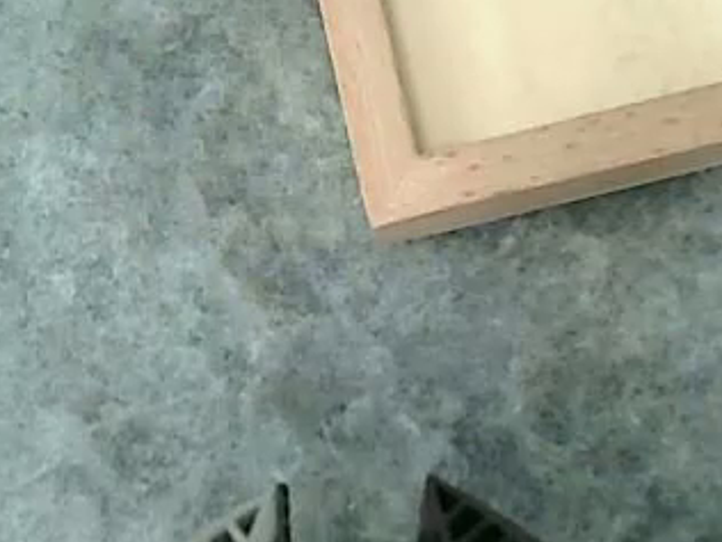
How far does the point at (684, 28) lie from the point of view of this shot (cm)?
15.5 cm
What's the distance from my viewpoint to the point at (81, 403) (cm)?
14.9 cm
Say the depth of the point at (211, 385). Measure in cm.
14.8 cm
